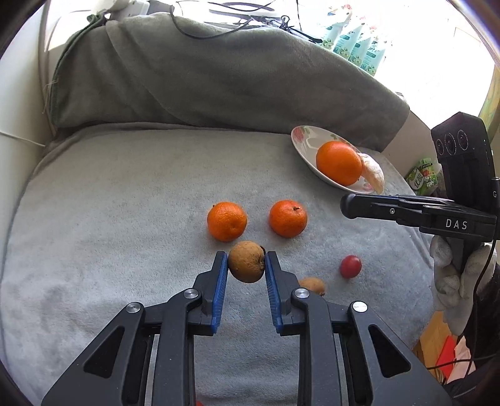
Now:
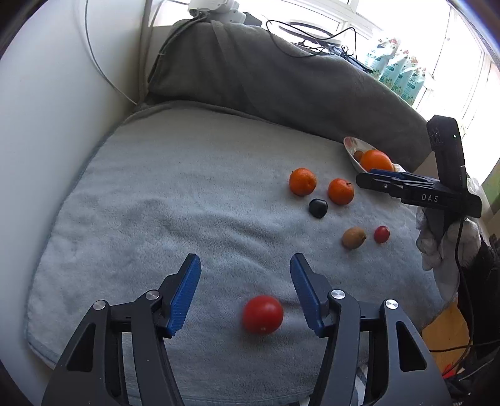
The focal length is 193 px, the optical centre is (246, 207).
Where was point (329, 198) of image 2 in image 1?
[272, 230]
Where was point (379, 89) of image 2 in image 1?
[333, 61]
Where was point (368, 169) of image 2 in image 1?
[328, 171]
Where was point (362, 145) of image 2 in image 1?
[316, 133]
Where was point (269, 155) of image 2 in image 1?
[185, 183]
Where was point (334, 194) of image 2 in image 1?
[277, 226]
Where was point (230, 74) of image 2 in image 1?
[132, 81]
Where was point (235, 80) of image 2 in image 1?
[140, 86]
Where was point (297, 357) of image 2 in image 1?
out of view
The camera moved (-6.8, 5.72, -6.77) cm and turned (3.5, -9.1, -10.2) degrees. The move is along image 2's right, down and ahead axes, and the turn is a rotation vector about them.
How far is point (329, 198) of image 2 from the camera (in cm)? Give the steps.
Match in image 1: (272, 230)
Lens distortion: too large to triangulate
Depth by eye ≈ 26.3 cm
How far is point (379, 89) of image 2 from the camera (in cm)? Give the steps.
Match in image 1: (333, 61)
Lens distortion: too large to triangulate
Depth by eye ≈ 29.4 cm
